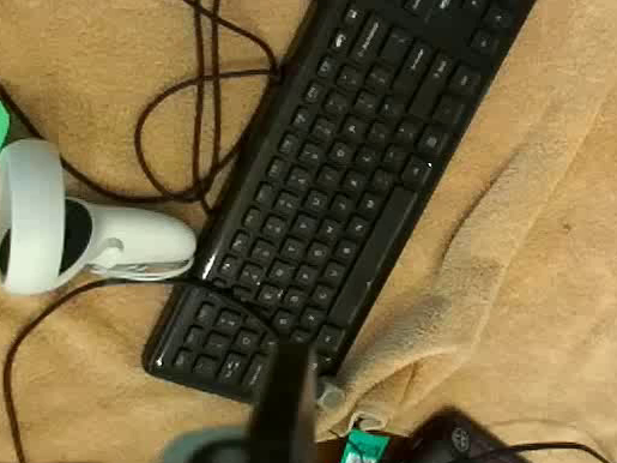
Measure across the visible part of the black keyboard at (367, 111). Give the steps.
Actual span ≈ 13.8 cm
Edges: (283, 69), (453, 154)
Apparent span = sqrt((453 - 283)^2 + (154 - 69)^2) = 190 px
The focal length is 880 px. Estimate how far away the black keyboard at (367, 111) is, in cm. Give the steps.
Depth = focal length * actual span / apparent span = 880 * 13.8 / 190 = 63.9 cm
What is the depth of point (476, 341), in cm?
71.7
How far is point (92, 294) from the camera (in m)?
0.613
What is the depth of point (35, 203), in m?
0.502
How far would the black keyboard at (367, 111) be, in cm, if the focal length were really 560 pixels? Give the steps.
Depth = focal length * actual span / apparent span = 560 * 13.8 / 190 = 40.7 cm
